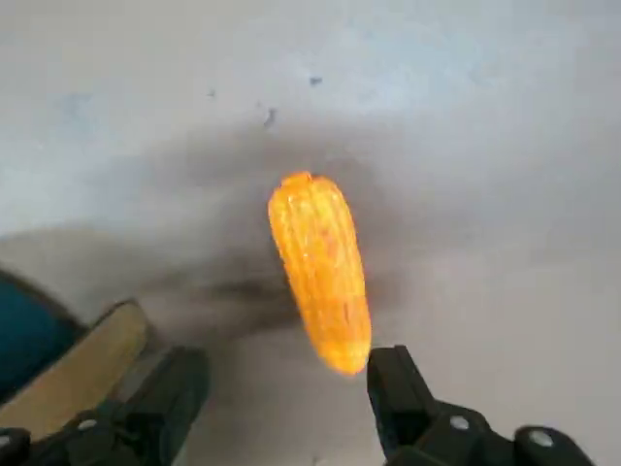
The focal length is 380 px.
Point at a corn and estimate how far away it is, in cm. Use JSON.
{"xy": [313, 230], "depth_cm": 20.2}
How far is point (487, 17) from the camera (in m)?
0.208
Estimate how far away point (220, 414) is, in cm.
29.3
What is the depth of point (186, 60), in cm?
22.0
